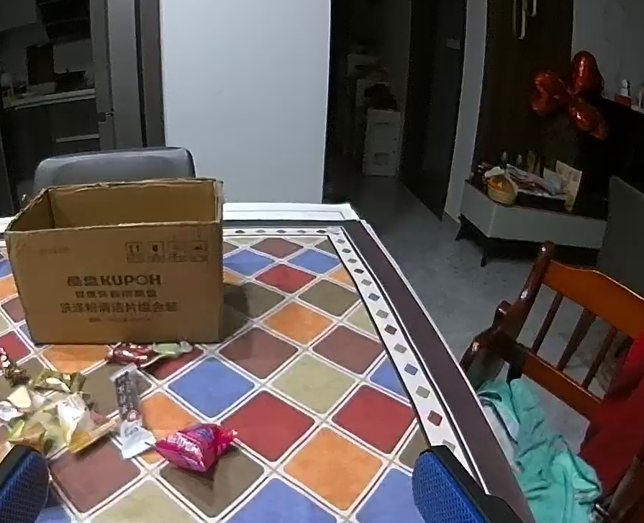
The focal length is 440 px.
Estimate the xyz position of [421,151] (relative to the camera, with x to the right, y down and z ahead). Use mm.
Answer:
(810, -877, 3421)

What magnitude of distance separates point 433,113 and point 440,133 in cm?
23.3

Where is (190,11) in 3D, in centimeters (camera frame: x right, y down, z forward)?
(-40.0, -87.6, 130.8)

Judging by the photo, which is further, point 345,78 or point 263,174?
point 345,78

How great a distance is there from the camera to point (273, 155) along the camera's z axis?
1612 mm

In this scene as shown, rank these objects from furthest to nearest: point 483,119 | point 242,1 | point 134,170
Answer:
point 483,119 > point 242,1 > point 134,170

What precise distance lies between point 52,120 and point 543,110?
139.37 inches

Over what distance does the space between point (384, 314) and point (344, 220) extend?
32.7 centimetres

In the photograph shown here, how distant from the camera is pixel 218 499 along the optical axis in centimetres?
30.5

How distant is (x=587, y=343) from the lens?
186.7 centimetres

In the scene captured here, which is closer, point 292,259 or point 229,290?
point 229,290

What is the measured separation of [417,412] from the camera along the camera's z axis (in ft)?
1.38

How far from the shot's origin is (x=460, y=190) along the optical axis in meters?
2.77

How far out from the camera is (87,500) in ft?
0.91

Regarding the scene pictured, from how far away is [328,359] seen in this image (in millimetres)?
481

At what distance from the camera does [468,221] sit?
266.9 centimetres

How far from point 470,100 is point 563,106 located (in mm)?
600

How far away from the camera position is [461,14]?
2.51m

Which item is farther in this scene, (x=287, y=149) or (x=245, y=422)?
(x=287, y=149)

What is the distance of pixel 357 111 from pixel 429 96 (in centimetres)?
70.6

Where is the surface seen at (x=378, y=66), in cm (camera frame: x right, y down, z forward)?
(58.4, -178.4, 379.9)

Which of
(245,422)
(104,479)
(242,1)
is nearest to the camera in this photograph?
(104,479)

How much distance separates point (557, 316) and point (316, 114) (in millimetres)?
1546
